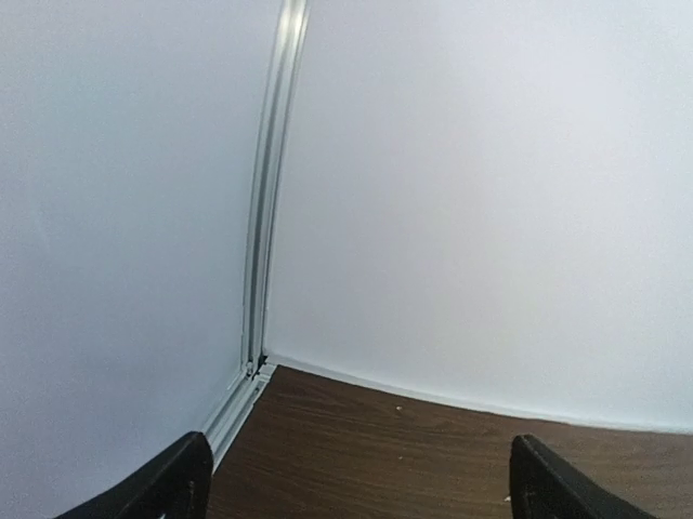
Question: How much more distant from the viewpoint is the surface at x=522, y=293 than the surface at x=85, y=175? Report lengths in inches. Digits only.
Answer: 12.4

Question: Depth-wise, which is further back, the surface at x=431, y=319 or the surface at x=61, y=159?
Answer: surface at x=431, y=319

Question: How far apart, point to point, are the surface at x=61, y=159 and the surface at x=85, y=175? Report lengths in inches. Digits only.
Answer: 1.0

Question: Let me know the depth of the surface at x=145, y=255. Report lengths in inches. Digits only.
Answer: 10.7

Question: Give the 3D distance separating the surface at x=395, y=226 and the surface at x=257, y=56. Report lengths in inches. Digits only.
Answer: 11.4

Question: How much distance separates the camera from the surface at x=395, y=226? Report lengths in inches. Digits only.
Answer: 19.6

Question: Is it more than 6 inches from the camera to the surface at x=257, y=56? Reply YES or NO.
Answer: YES

